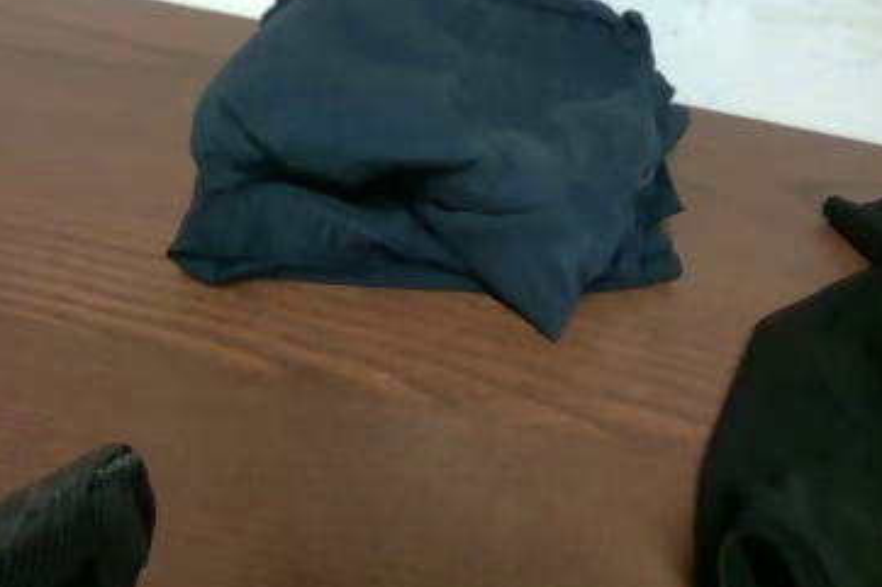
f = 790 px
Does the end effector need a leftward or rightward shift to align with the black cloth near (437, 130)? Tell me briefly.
Looks like left.
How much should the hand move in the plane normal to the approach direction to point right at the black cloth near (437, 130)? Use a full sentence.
The gripper should go 0.039 meters to the left and 0.050 meters down.
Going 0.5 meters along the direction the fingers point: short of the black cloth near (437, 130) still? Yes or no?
no
